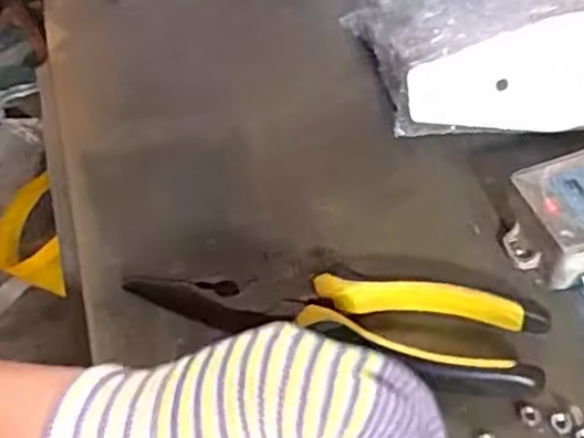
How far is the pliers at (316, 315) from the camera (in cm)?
34.8
